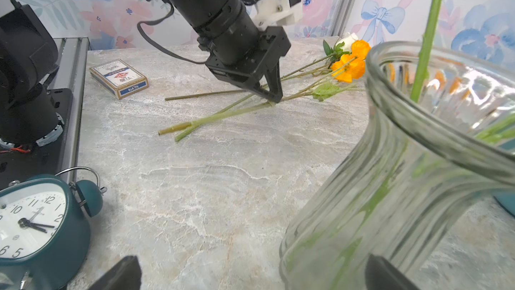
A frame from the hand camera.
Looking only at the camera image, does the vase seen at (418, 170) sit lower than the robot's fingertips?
no
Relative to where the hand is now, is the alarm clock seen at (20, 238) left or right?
left
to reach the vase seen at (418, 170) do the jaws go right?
yes
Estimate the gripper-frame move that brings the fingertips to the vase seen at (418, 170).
7.7 cm right / 2.3 cm up / 2.8 cm forward
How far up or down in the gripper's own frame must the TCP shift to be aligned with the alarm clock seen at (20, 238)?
7.8 cm down
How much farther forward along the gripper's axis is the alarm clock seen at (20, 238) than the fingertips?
8.2 cm
